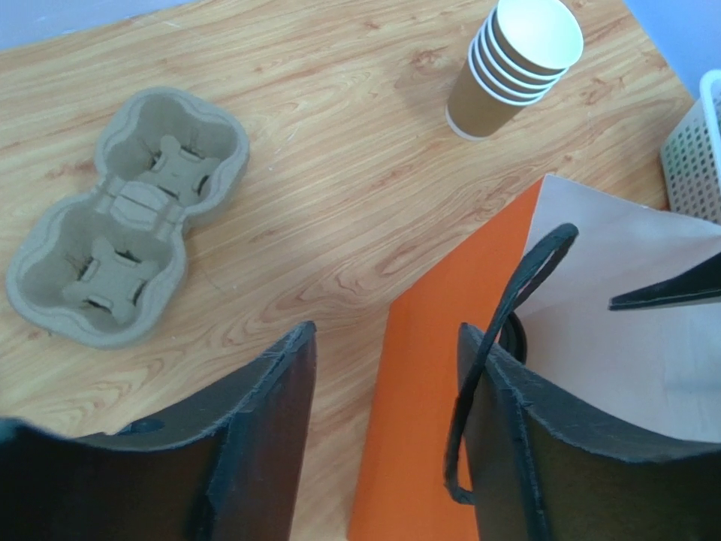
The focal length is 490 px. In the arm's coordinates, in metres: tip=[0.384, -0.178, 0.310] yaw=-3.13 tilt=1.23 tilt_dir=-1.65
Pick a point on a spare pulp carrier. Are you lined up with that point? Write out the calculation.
Spare pulp carrier: at (121, 243)
Where the gripper would land, going straight down: (298, 409)
Offset right in the picture ≈ -0.152 m
Offset up in the picture ≈ 0.120 m
Picture right, in the arm's axes = (cos(yaw), sin(yaw)) = (cos(-3.13), sin(-3.13)) = (-1.000, -0.012)
Picture up, in the arm's axes = (-sin(yaw), cos(yaw)) = (0.012, -1.000)
Move = offset right × picture right + offset up × picture up = -0.152 × (-1.000, -0.012) + 0.120 × (0.012, -1.000) = (0.153, -0.118) m
Goal = tip + move = (0.384, -0.178) + (0.153, -0.118) = (0.537, -0.296) m
Distance to move = √(0.153² + (-0.118)²) = 0.193 m
Lined up (within 0.02 m)? 0.193 ≥ 0.02, so no
